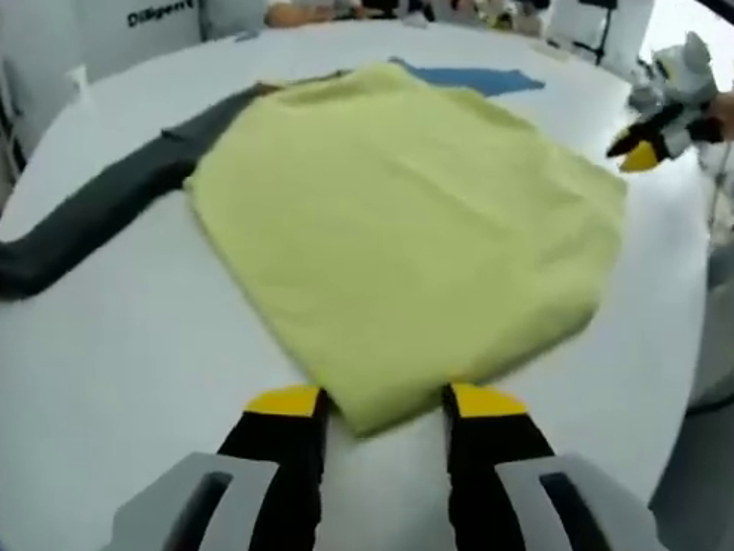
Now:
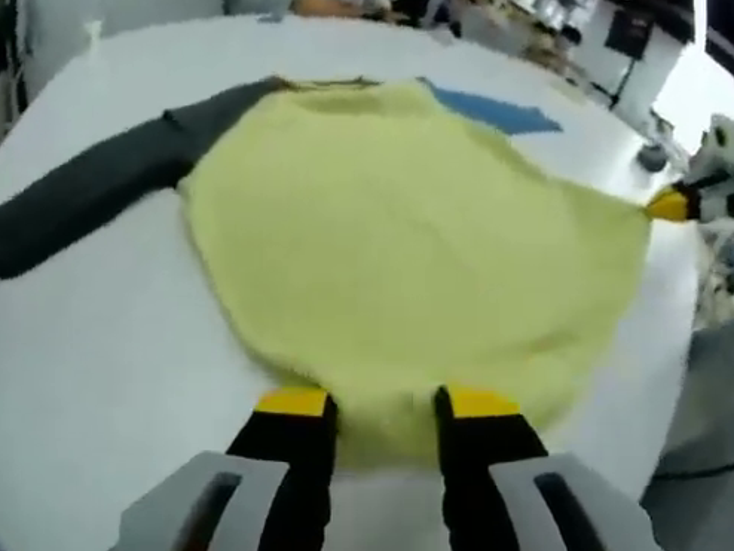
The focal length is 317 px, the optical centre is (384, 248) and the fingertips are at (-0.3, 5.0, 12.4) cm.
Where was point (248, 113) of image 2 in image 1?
[240, 115]
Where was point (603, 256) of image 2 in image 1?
[602, 196]
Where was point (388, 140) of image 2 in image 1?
[373, 116]
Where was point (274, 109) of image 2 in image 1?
[263, 108]
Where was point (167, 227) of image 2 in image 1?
[178, 222]
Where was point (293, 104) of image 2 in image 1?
[281, 102]
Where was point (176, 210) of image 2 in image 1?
[184, 205]
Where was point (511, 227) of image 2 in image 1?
[501, 172]
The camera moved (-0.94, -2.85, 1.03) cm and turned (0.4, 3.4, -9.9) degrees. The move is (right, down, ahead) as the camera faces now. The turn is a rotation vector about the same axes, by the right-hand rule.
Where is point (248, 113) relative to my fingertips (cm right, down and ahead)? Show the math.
Match in image 1: (240, 115)
Lens distortion: too large to triangulate
Estimated depth ≈ 26.0 cm
Right of the camera ≈ -12.7 cm
Down from the camera ≈ -12.7 cm
From the fingertips = (right, down, depth) - fingertips = (-12.7, -12.7, 26.0) - (-0.3, 5.0, 12.4) = (-12.4, -17.7, 13.6) cm
Would closing now pinch that exact spot? no
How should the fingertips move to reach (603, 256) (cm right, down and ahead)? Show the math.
Match in image 1: (602, 196)
Lens distortion: too large to triangulate
Estimated depth ≈ 25.5 cm
Right of the camera ≈ 21.4 cm
Down from the camera ≈ 0.7 cm
From the fingertips = (right, down, depth) - fingertips = (21.4, 0.7, 25.5) - (-0.3, 5.0, 12.4) = (21.7, -4.3, 13.1) cm
Would closing now pinch that exact spot? no
